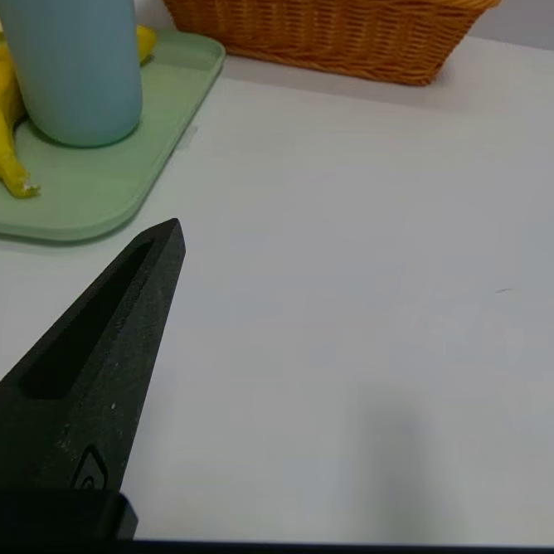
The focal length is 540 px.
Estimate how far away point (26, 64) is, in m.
0.287
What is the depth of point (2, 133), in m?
0.287
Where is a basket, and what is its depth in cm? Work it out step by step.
Pixel: (366, 17)
Opposite edges: (174, 21), (474, 21)
Span in pixels = 474 - 174 = 300 px
Real span ≈ 24.4 cm
Distance = focal length * real span / span in pixels = 540 * 24.4 / 300 = 43.9 cm
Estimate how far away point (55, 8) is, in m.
0.264
